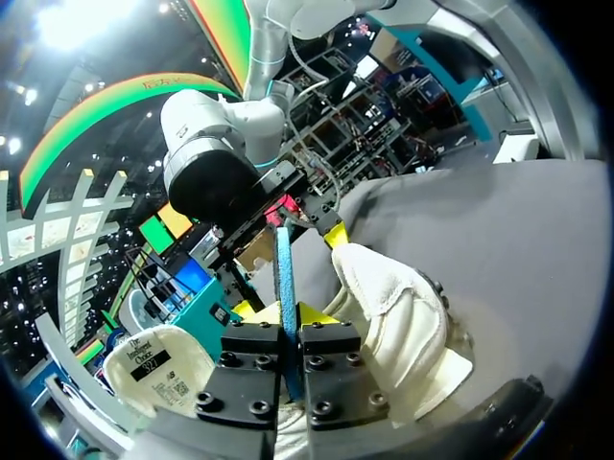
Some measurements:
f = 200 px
What's the z-distance of point (x=295, y=269) from the camera, in m?
=> 0.577 m
Looking at this photo, is point (x=321, y=119) or point (x=314, y=196) farther from where the picture was taken?
=> Point (x=321, y=119)
State how much farther from the camera point (x=349, y=174) is than point (x=320, y=198). Give it in m.
=> 2.103 m
point (x=213, y=341) further than 0.9 m from cam
True or false?
=> False
What's the straight distance from point (x=321, y=119) over to point (x=314, y=196), in m?
=> 2.318 m
